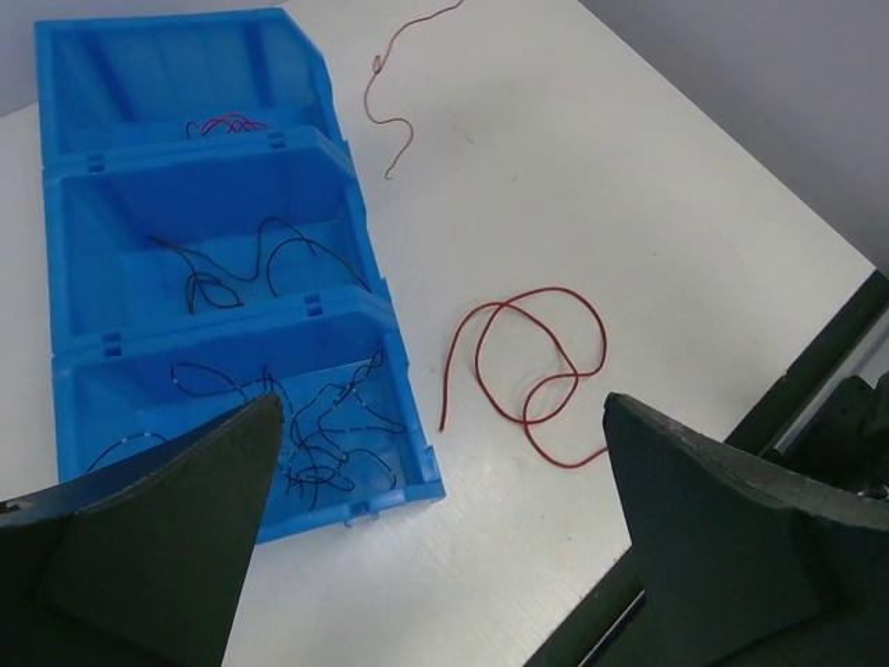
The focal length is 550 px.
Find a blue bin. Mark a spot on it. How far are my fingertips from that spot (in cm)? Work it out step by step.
Where the fingertips would meet: pixel (442, 405), depth ~ 14.9 cm
Blue bin: pixel (125, 84), depth ~ 51.1 cm
Ahead = object depth - fingertip depth = 51.1 - 14.9 = 36.2 cm
Right of the fingertips ~ -30.4 cm
Down from the fingertips ~ -26.2 cm
Total distance = sqrt(ahead**2 + right**2 + down**2) = sqrt(36.2**2 + (-30.4)**2 + (-26.2)**2) = 54.0 cm
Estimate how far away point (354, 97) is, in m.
0.612
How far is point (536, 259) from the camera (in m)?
0.570
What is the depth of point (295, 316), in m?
0.391
